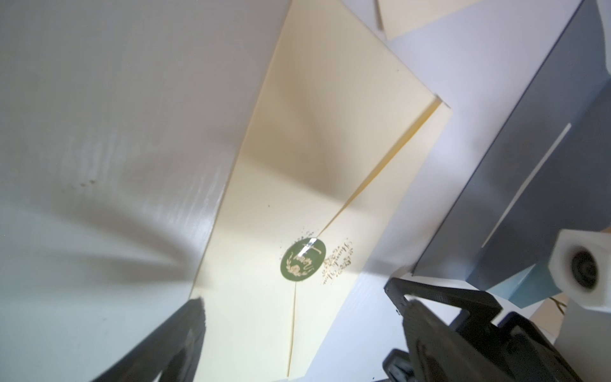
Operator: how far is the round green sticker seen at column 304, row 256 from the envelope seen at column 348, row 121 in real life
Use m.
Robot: about 0.077 meters
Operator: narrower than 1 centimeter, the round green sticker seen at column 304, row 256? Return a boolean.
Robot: false
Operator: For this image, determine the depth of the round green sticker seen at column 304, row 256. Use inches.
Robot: about 5.1 inches
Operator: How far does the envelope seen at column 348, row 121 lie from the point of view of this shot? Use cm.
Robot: about 10.5 centimeters
